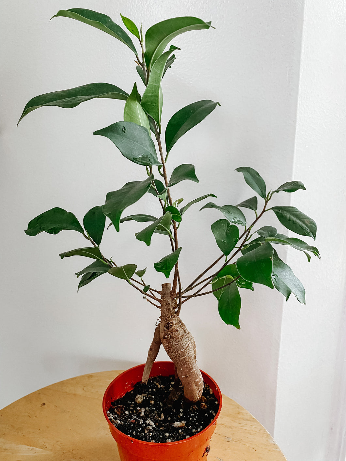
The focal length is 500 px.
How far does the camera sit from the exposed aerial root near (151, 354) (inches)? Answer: The exposed aerial root near (151, 354) sits about 22.1 inches away.
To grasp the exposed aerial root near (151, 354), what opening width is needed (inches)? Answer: About 0.4 inches, judging by the image.
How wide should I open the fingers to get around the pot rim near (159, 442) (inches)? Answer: I'd say 4.5 inches.
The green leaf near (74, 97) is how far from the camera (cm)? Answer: Approximately 45.8 centimeters.
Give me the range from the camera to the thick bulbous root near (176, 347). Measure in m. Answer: Its depth is about 0.519 meters.
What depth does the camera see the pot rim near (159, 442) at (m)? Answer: About 0.494 meters from the camera.
